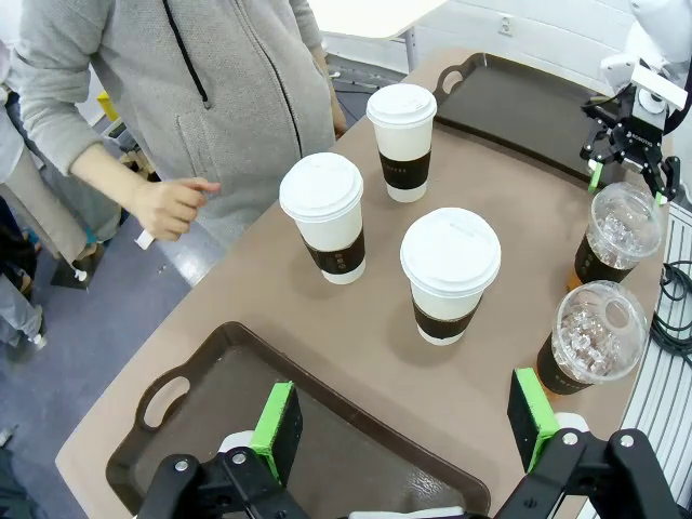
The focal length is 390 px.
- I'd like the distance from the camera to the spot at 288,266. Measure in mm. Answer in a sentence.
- Seen from the camera, the spot at 288,266 lies at a depth of 554 mm.
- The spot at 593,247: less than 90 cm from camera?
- yes
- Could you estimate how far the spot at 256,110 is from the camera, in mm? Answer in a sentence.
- Looking through the camera, the spot at 256,110 is about 574 mm away.
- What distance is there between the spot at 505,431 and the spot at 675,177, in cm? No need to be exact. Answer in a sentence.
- The spot at 505,431 and the spot at 675,177 sit about 39 cm from each other.
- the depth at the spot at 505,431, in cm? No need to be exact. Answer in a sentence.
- From where the picture was taken, the spot at 505,431 is about 39 cm away.
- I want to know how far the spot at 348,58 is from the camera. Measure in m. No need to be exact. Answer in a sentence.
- The estimated depth of the spot at 348,58 from the camera is 2.69 m.
